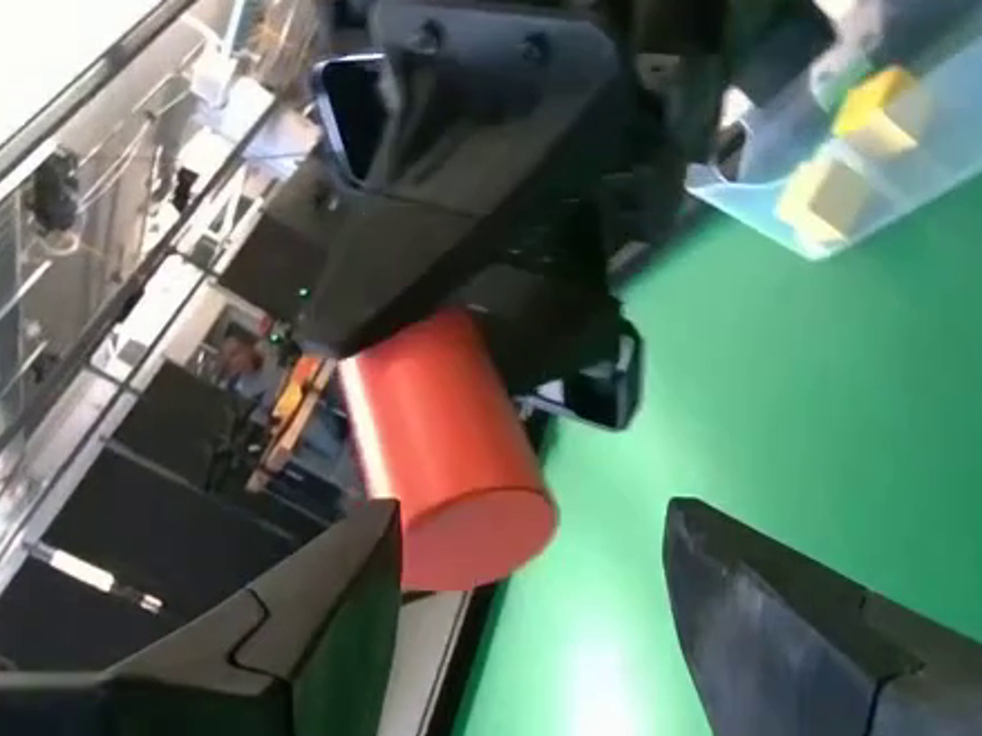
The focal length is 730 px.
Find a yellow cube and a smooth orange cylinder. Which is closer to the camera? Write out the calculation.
Yellow cube: pixel (826, 191), depth ≈ 34.9 cm
Smooth orange cylinder: pixel (444, 448), depth ≈ 12.4 cm
Comparison: 12.4 < 34.9
Answer: smooth orange cylinder
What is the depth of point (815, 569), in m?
0.082
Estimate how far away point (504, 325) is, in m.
0.180
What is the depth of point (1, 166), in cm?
280.4
